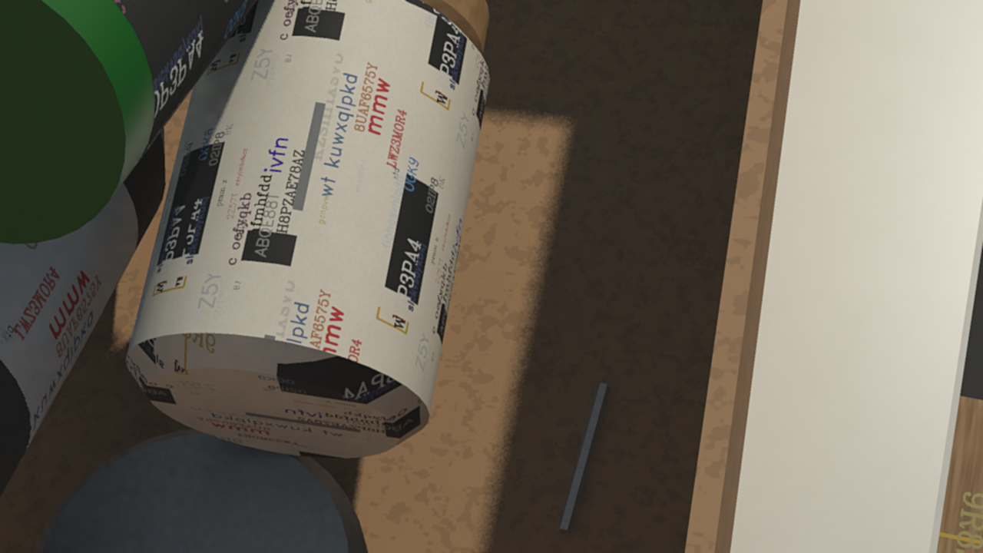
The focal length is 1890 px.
the depth at the jar at (316, 226)?
[a] 17 in
[b] 12 in
a
In this image, is the point at (468, 78) over 32 in away from the camera?
[a] Yes
[b] No
b
From this vantage point, how far off is the point at (864, 197)?
[a] 14 in
[b] 22 in
[c] 9 in
[d] 6 in
b
Find the distance between the point at (300, 276) and the camera.
[a] 29 in
[b] 17 in
b
